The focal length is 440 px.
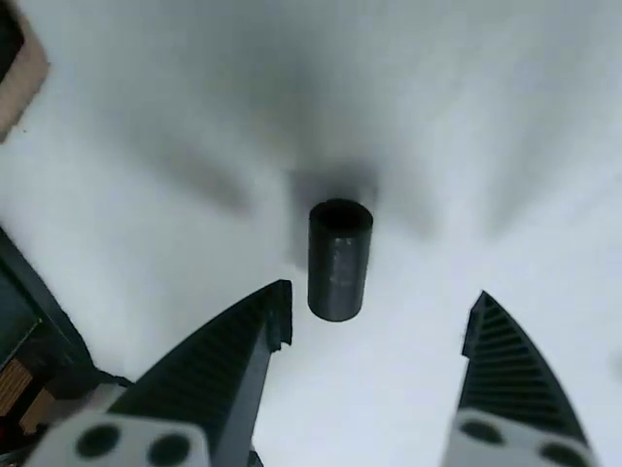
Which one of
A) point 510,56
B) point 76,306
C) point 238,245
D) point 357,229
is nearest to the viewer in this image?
point 510,56

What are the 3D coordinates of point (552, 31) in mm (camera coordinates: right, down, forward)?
(54, -43, 98)

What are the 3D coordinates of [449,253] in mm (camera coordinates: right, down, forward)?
(45, 8, 141)

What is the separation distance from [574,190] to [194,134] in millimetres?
107

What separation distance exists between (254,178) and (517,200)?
7.6 centimetres

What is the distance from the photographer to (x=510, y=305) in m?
0.152

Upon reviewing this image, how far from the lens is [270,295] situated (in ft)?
0.402

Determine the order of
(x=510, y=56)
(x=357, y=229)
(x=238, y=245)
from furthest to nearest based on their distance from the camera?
1. (x=238, y=245)
2. (x=357, y=229)
3. (x=510, y=56)

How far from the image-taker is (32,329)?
0.182 metres

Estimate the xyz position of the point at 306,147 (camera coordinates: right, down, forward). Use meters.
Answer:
(0.000, -0.022, 0.124)

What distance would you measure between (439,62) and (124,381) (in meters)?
0.199

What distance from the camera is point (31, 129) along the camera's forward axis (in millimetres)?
133

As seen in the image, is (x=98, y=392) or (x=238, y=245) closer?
(x=238, y=245)

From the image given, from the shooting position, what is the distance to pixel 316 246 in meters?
0.128

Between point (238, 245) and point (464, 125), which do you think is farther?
point (238, 245)

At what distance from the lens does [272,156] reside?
12.7 centimetres

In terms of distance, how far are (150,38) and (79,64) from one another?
0.074 feet

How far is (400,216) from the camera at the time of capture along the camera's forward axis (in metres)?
0.134

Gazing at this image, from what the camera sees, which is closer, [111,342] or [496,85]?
[496,85]

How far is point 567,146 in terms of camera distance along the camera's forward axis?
0.114 metres

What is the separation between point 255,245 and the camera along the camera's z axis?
150 mm

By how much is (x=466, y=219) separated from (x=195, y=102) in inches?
3.34

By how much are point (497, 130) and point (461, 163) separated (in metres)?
0.012
